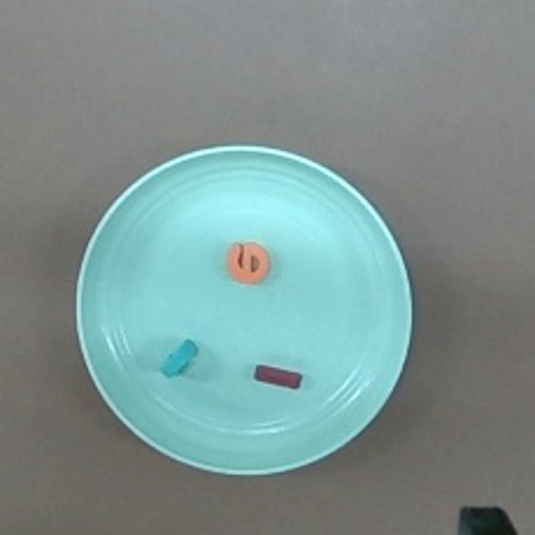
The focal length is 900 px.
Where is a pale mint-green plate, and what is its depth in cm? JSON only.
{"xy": [329, 315], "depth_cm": 54.3}
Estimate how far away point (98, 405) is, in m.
0.565
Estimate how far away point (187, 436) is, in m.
0.547
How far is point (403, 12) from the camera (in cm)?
52.5
